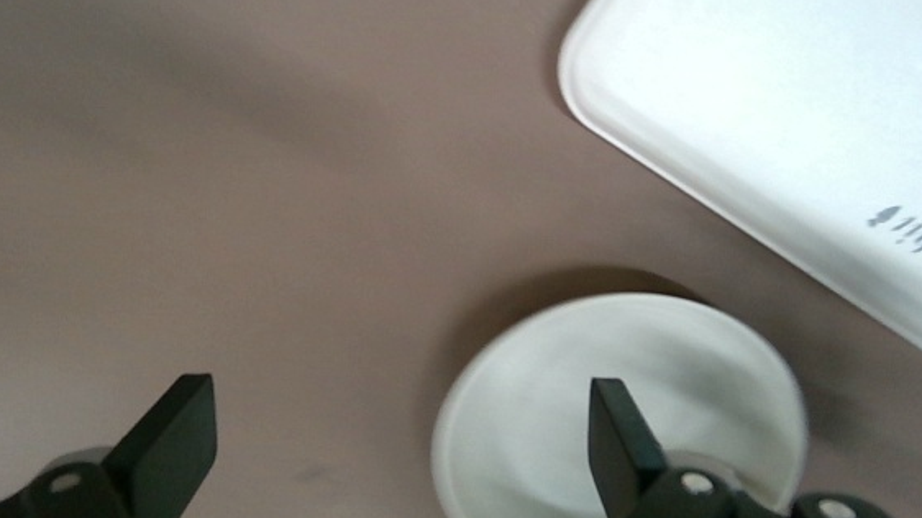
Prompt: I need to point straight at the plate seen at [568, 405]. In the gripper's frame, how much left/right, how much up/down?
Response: Right: 3.3 inches, down: 3.5 inches

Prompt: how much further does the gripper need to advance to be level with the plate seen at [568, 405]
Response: 7.7 inches

